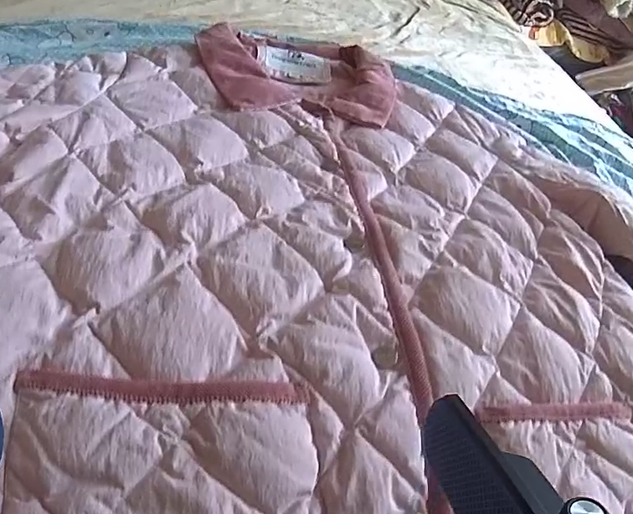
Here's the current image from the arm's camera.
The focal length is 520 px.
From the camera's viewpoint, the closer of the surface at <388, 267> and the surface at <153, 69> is the surface at <388, 267>.
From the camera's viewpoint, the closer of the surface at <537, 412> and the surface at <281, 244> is the surface at <537, 412>.
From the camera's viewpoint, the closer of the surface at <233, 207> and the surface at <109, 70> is the surface at <233, 207>.
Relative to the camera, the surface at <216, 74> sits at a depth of 19.6 in.
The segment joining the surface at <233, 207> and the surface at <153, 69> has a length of 8.9 in.
